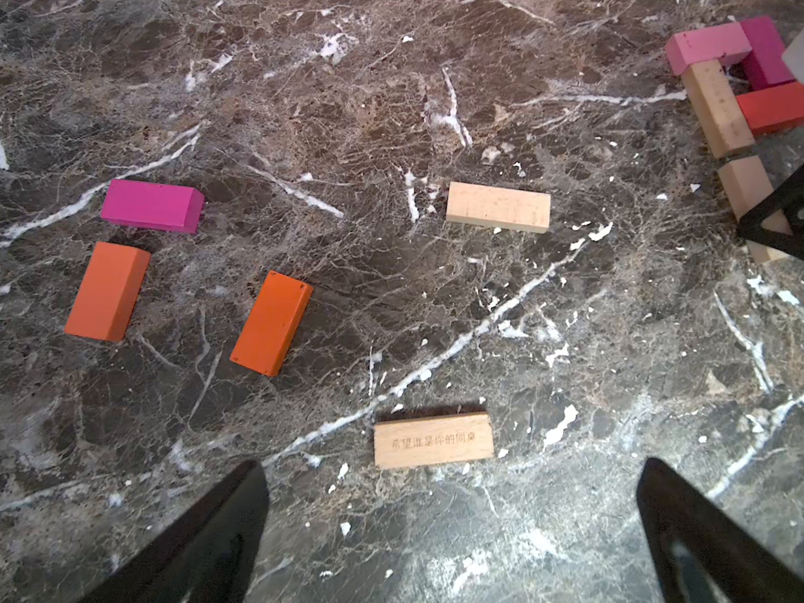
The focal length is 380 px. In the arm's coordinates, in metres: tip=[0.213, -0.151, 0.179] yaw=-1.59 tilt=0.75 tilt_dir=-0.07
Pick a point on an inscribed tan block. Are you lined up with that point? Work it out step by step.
Inscribed tan block: at (433, 439)
Spot straight below the gripper: (437, 419)
Offset right in the picture ≈ -0.003 m
Offset up in the picture ≈ -0.011 m
Picture right, in the arm's axes = (cos(yaw), sin(yaw)) = (cos(-1.59), sin(-1.59)) = (-0.019, -1.000)
Picture up, in the arm's axes = (-sin(yaw), cos(yaw)) = (1.000, -0.019)
Move = offset right × picture right + offset up × picture up = -0.003 × (-0.019, -1.000) + (-0.011) × (1.000, -0.019) = (-0.011, 0.003) m
New position = tip + move = (0.213, -0.151) + (-0.011, 0.003) = (0.202, -0.148) m
Length of the move = √((-0.011)² + 0.003²) = 0.011 m
Lined up (within 0.02 m)? 0.011 < 0.02, so yes
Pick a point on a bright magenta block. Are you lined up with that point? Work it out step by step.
Bright magenta block: at (152, 205)
Spot straight below the gripper: (437, 419)
Offset right in the picture ≈ -0.204 m
Offset up in the picture ≈ 0.135 m
Picture right, in the arm's axes = (cos(yaw), sin(yaw)) = (cos(-1.59), sin(-1.59)) = (-0.019, -1.000)
Picture up, in the arm's axes = (-sin(yaw), cos(yaw)) = (1.000, -0.019)
Move = offset right × picture right + offset up × picture up = -0.204 × (-0.019, -1.000) + 0.135 × (1.000, -0.019) = (0.139, 0.201) m
New position = tip + move = (0.213, -0.151) + (0.139, 0.201) = (0.352, 0.050) m
Length of the move = √(0.139² + 0.201²) = 0.244 m
Lined up (within 0.02 m)? 0.244 ≥ 0.02, so no
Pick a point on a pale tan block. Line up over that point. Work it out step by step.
Pale tan block: at (498, 206)
Spot straight below the gripper: (437, 419)
Offset right in the picture ≈ 0.043 m
Offset up in the picture ≈ 0.136 m
Picture right, in the arm's axes = (cos(yaw), sin(yaw)) = (cos(-1.59), sin(-1.59)) = (-0.019, -1.000)
Picture up, in the arm's axes = (-sin(yaw), cos(yaw)) = (1.000, -0.019)
Move = offset right × picture right + offset up × picture up = 0.043 × (-0.019, -1.000) + 0.136 × (1.000, -0.019) = (0.135, -0.046) m
New position = tip + move = (0.213, -0.151) + (0.135, -0.046) = (0.348, -0.197) m
Length of the move = √(0.135² + (-0.046)²) = 0.143 m
Lined up before the move (within 0.02 m)? 0.143 ≥ 0.02, so no
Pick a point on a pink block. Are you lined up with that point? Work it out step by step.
Pink block: at (705, 47)
Spot straight below the gripper: (437, 419)
Offset right in the picture ≈ 0.221 m
Offset up in the picture ≈ 0.268 m
Picture right, in the arm's axes = (cos(yaw), sin(yaw)) = (cos(-1.59), sin(-1.59)) = (-0.019, -1.000)
Picture up, in the arm's axes = (-sin(yaw), cos(yaw)) = (1.000, -0.019)
Move = offset right × picture right + offset up × picture up = 0.221 × (-0.019, -1.000) + 0.268 × (1.000, -0.019) = (0.264, -0.226) m
New position = tip + move = (0.213, -0.151) + (0.264, -0.226) = (0.477, -0.377) m
Length of the move = √(0.264² + (-0.226)²) = 0.348 m
Lined up (within 0.02 m)? 0.348 ≥ 0.02, so no
